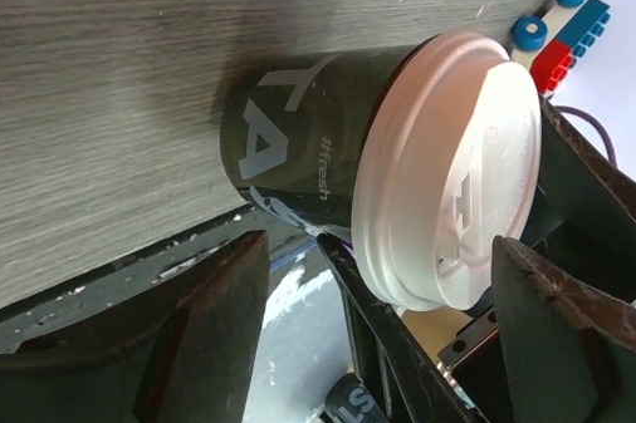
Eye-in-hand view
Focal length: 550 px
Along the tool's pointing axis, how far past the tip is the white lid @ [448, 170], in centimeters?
0.9cm.
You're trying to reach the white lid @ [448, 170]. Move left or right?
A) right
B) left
A) right
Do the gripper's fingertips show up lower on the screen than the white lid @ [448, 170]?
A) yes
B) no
A) yes
